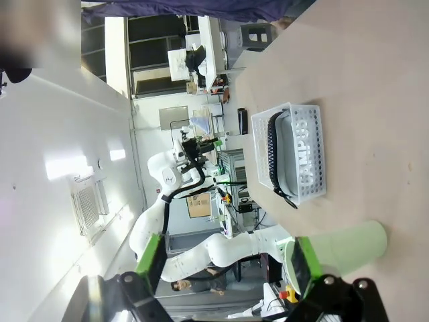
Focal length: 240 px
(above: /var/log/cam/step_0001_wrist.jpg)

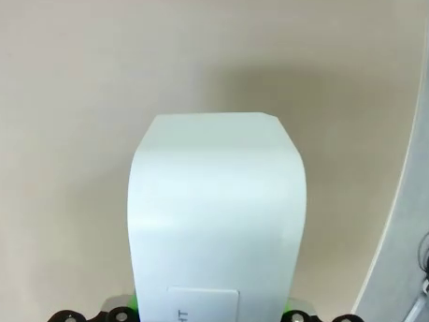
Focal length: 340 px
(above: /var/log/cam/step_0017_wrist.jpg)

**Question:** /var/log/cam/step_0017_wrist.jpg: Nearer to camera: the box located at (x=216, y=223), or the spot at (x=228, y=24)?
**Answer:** box located at (x=216, y=223)

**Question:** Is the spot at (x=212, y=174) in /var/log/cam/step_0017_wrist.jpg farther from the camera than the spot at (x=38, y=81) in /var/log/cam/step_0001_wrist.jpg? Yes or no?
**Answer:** no

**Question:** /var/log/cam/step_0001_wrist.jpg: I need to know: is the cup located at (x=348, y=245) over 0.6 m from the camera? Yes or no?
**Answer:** no

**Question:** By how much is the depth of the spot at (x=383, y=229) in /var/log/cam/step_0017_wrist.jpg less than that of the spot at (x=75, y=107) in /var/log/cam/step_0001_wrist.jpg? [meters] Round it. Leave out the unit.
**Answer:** 2.60

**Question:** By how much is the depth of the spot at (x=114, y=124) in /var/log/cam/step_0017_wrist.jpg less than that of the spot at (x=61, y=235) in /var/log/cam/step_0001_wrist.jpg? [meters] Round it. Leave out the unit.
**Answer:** 1.88

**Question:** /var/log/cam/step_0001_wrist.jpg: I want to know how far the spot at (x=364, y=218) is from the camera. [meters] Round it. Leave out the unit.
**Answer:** 0.36

